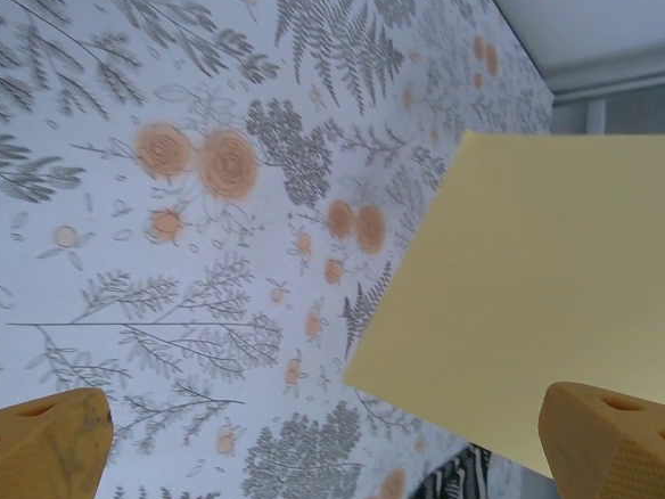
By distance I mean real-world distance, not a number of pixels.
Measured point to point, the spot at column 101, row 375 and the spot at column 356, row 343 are 20 cm apart.
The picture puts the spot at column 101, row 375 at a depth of 21 cm.
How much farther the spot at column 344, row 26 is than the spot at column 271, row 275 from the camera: 5 cm.
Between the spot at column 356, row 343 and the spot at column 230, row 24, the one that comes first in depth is the spot at column 230, row 24.
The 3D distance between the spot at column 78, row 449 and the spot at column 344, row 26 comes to 33 cm.
